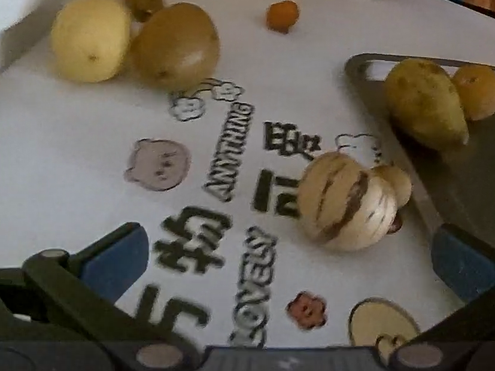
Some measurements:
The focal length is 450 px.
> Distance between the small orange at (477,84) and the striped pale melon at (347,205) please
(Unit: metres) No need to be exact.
0.19
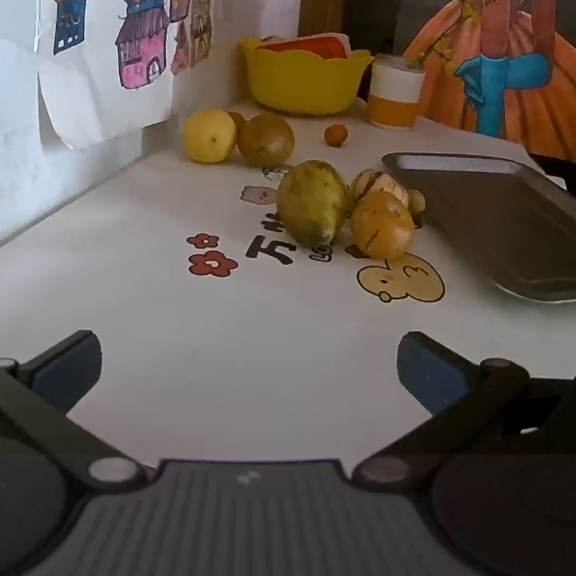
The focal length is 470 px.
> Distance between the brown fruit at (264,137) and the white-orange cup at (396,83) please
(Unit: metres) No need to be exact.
0.31
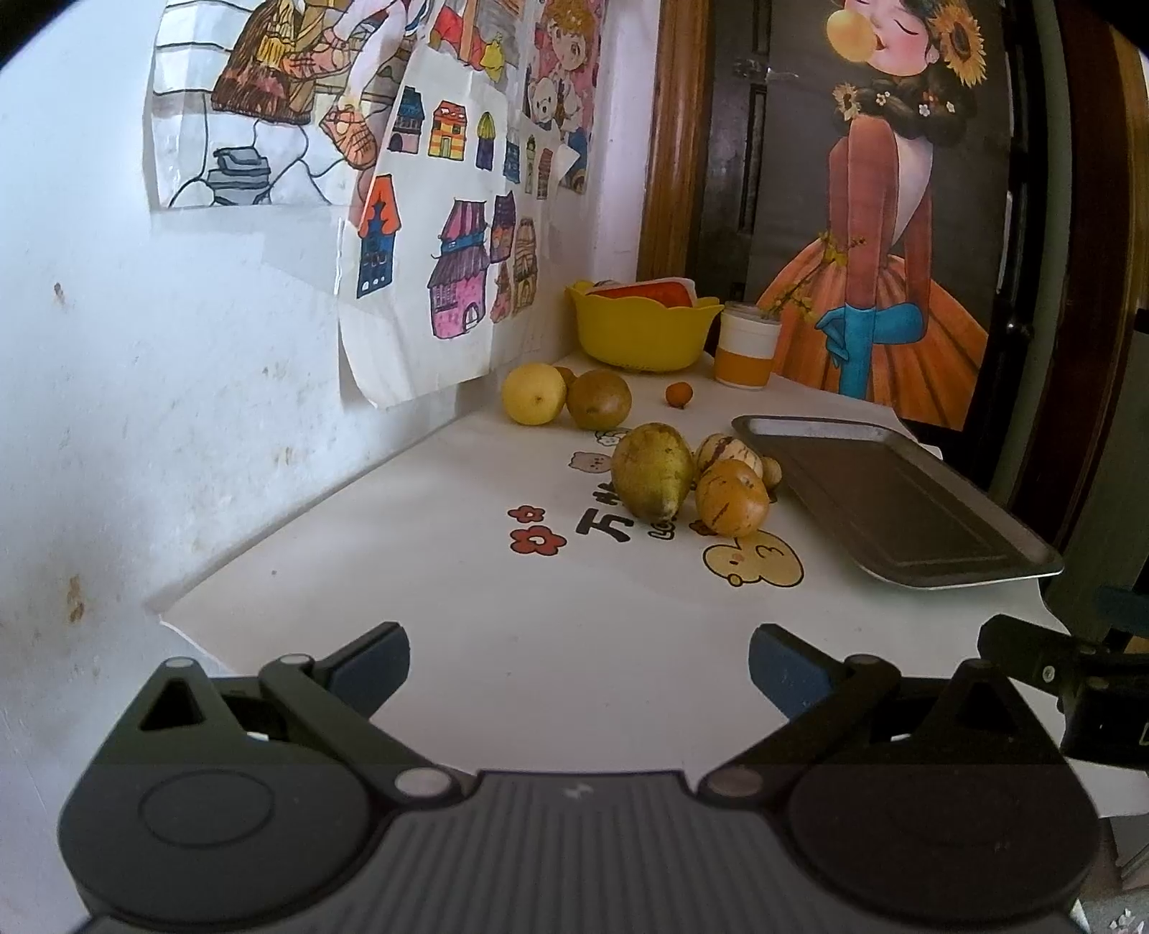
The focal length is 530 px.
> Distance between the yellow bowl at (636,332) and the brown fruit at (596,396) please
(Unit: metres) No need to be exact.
0.22
